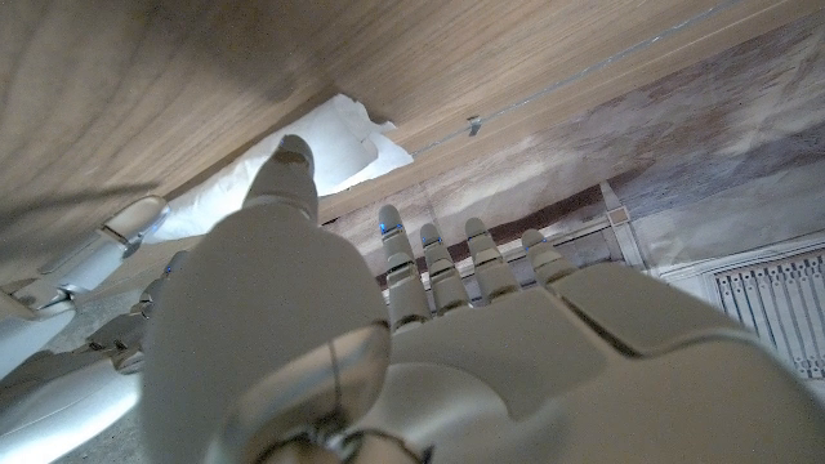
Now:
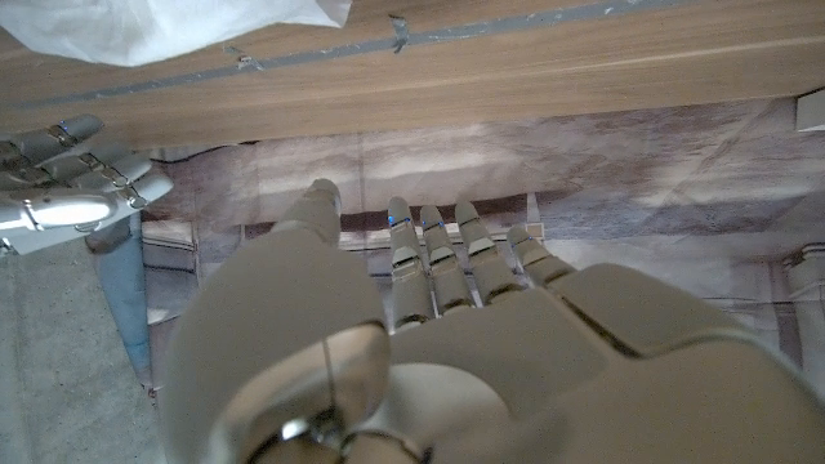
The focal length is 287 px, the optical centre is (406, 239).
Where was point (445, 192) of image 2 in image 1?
[516, 207]
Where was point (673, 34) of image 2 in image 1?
[721, 20]
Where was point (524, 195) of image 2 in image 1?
[596, 186]
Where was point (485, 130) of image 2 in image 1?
[537, 139]
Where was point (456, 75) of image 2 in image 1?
[514, 120]
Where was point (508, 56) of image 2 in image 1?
[562, 94]
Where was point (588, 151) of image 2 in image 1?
[650, 123]
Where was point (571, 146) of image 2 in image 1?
[630, 124]
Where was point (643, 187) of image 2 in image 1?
[723, 138]
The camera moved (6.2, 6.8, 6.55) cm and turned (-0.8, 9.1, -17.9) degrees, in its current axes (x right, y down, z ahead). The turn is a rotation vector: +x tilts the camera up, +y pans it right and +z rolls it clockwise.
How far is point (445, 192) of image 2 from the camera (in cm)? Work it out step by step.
Same point in image 1: (516, 207)
Lens distortion: small
Corrected for the turn = (516, 207) rotated by (0.8, -9.1, 17.9) degrees = (472, 231)
Disparity in y = 231 - 192 = 39 px
Pixels from centre = 231 - 239 = -8 px
Depth = (focal length * move down - pixels from centre * move ahead) / disparity = (287 * 6.8 - (-8) * 6.55) / 39 = (1951.6 - (-52.4)) / 39 = 2004 / 39 = 51.4 cm
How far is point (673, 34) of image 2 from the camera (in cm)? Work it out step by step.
Same point in image 1: (721, 20)
Lens distortion: small, but non-square pixels can throw off triangulation
Depth: about 26.1 cm
